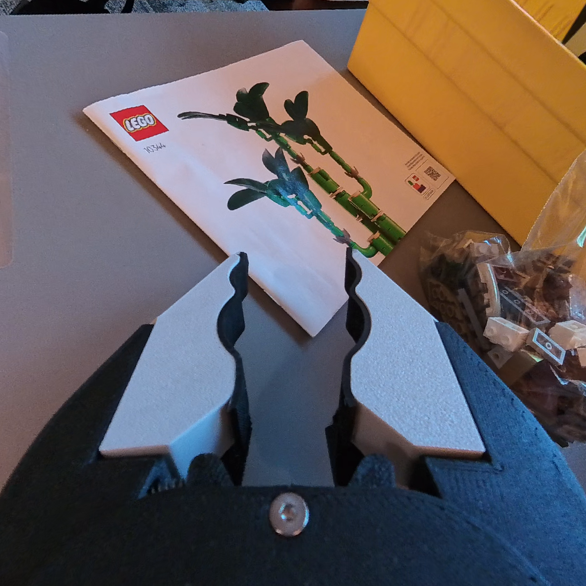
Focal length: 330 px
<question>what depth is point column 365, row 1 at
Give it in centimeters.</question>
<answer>~35.5 cm</answer>
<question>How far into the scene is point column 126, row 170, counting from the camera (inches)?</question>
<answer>~7.0 in</answer>
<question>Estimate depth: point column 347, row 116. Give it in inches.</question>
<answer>~10.1 in</answer>
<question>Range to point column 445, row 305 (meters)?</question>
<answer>~0.188 m</answer>
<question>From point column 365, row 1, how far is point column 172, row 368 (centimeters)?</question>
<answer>~45.1 cm</answer>
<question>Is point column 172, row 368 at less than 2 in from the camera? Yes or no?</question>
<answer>no</answer>
